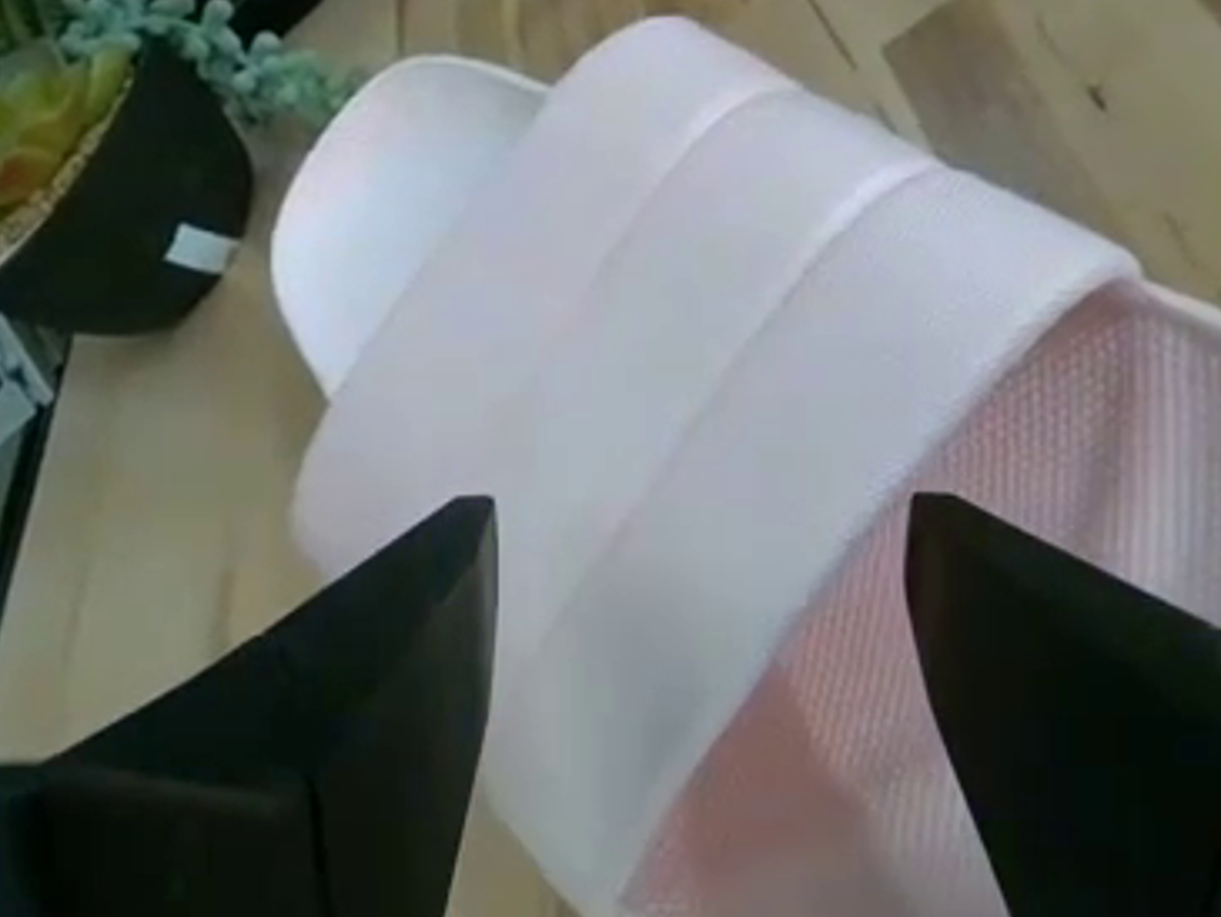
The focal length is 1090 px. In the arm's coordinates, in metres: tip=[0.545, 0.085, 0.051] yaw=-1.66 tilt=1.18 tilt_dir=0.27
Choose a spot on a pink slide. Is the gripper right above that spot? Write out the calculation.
Pink slide: at (861, 420)
Going straight down, the gripper lands at: (727, 544)
Offset right in the picture ≈ 0.017 m
Offset up in the picture ≈ 0.008 m
Picture right, in the arm's axes = (cos(yaw), sin(yaw)) = (cos(-1.66), sin(-1.66)) = (-0.089, -0.996)
Picture up, in the arm's axes = (-sin(yaw), cos(yaw)) = (0.996, -0.089)
Move = offset right * picture right + offset up * picture up = 0.017 * (-0.089, -0.996) + 0.008 * (0.996, -0.089) = (0.006, -0.018) m
Target = tip + move = (0.545, 0.085) + (0.006, -0.018) = (0.551, 0.067) m
Distance to move = sqrt(0.006^2 + (-0.018)^2) = 0.019 m
Lined up (within 0.02 m)? 0.019 < 0.02, so yes
